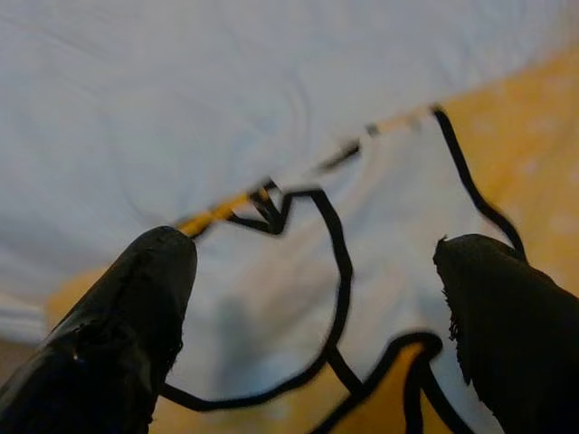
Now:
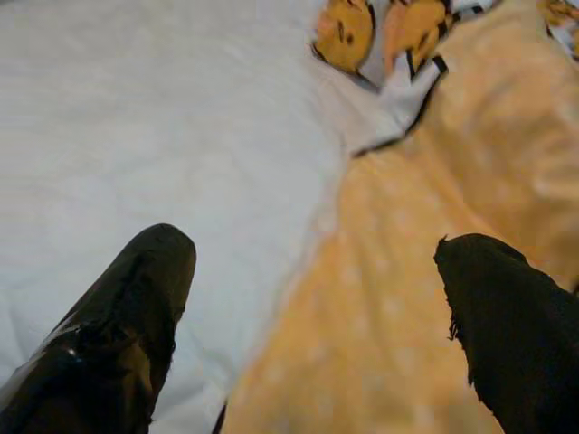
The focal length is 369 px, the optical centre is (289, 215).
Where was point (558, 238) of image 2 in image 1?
out of view
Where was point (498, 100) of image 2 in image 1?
out of view
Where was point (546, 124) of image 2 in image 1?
out of view
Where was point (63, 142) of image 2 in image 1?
out of view
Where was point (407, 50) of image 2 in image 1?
out of view
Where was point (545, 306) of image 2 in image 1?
on the gripper
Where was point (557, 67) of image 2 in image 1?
out of view
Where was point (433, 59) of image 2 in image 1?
out of view
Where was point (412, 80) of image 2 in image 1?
out of view
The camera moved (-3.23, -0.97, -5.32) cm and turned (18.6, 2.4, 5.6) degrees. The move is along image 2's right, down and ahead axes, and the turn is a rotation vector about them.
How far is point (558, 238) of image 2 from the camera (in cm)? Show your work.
In image 1: out of view, so can't triangulate
Depth: about 20.6 cm
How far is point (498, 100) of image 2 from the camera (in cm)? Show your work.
In image 1: out of view, so can't triangulate
Depth: about 23.5 cm
